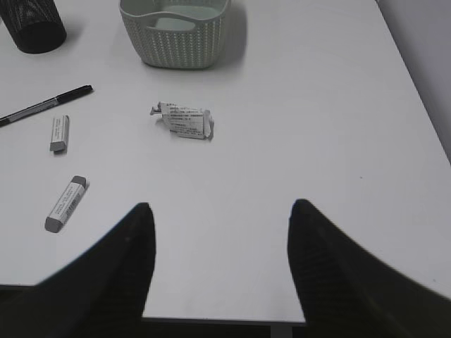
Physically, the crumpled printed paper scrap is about 6.6 centimetres in length.
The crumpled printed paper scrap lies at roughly 42.6 centimetres from the camera.
